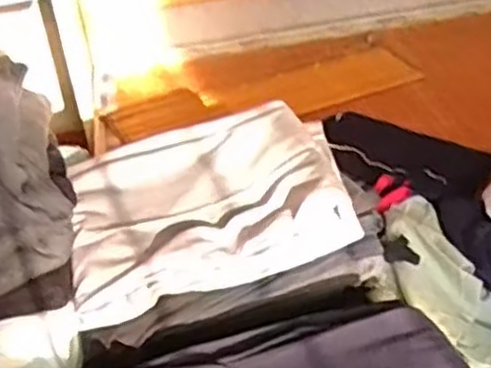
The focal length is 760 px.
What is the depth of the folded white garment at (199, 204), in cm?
95.0
